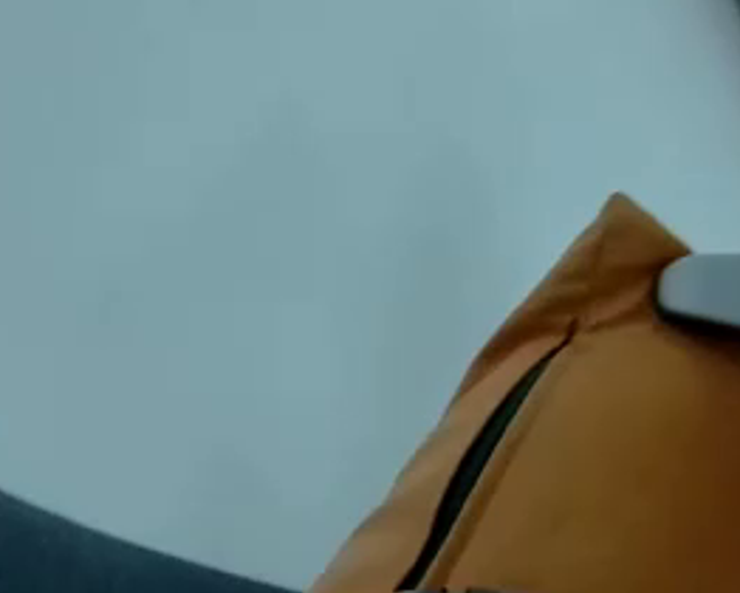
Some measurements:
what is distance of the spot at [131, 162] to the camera 32.9 cm
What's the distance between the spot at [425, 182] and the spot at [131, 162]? 27.6 cm
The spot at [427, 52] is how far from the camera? 46.9 cm
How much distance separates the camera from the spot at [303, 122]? 39.8 cm
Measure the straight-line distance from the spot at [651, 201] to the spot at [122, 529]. 90.2 cm
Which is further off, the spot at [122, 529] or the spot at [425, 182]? the spot at [425, 182]
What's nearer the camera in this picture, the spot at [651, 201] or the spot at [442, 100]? the spot at [442, 100]
